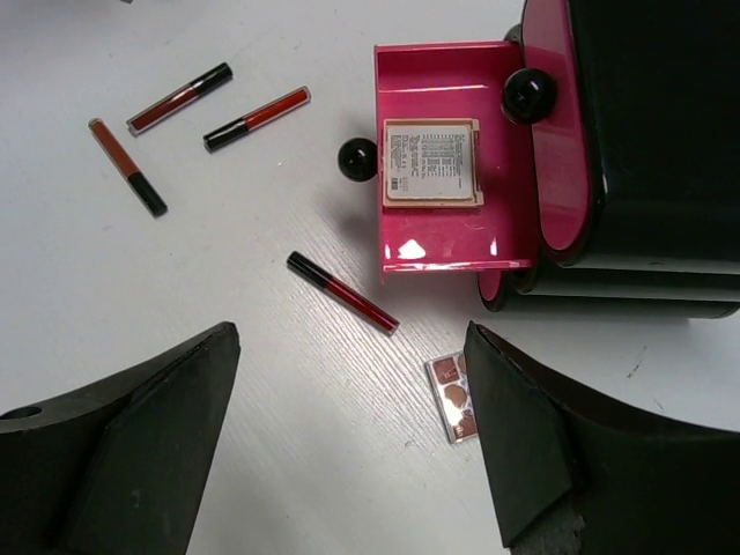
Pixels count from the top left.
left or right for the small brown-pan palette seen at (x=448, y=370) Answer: right
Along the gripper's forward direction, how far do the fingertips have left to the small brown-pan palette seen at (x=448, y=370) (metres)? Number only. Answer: 0.092
